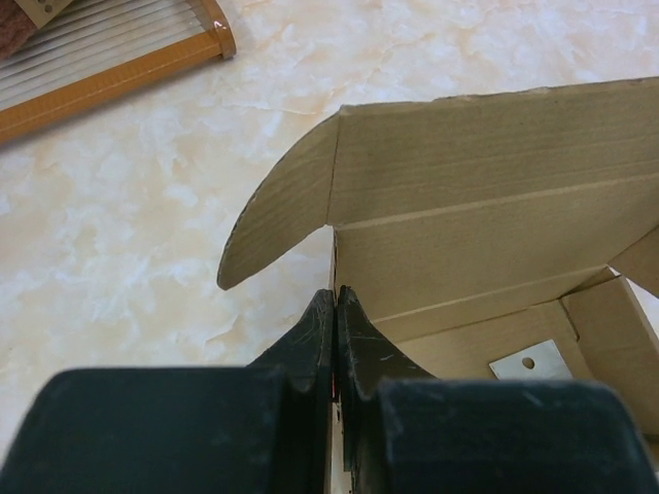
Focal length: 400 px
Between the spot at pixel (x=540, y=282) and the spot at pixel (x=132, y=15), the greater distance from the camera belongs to the spot at pixel (x=132, y=15).
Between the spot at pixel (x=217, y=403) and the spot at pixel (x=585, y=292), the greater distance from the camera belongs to the spot at pixel (x=585, y=292).
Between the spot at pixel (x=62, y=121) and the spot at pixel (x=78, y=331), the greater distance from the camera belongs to the spot at pixel (x=62, y=121).
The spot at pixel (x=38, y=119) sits 28.0 cm from the camera.
